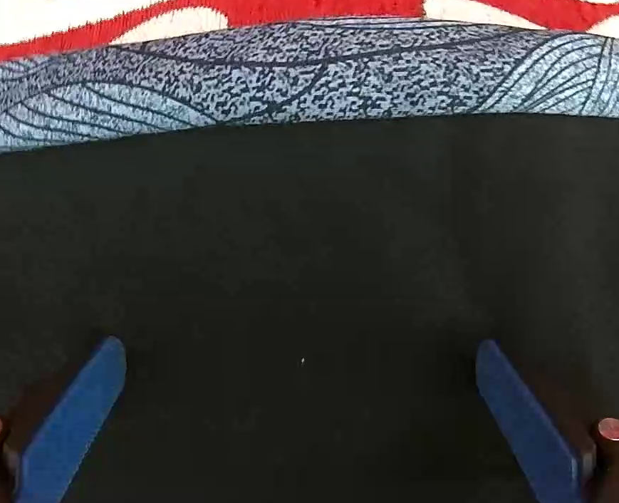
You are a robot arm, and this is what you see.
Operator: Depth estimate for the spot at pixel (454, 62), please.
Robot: 11.4 centimeters
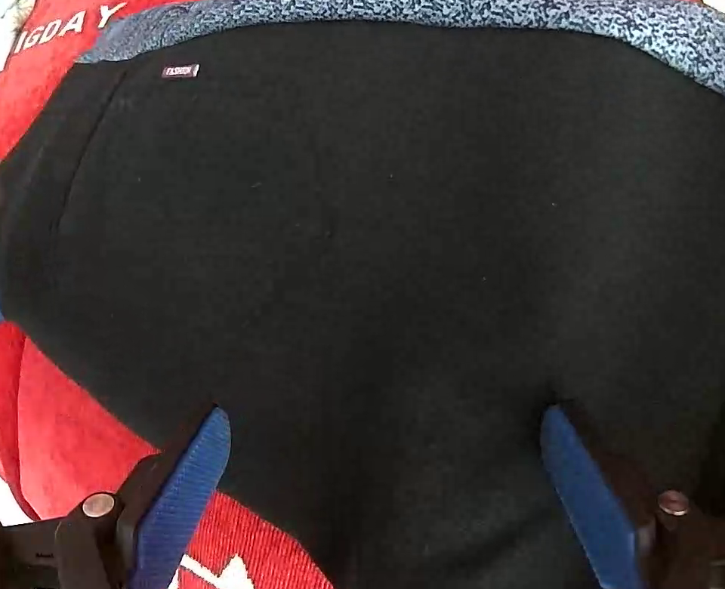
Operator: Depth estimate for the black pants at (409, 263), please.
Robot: 12.0 centimeters
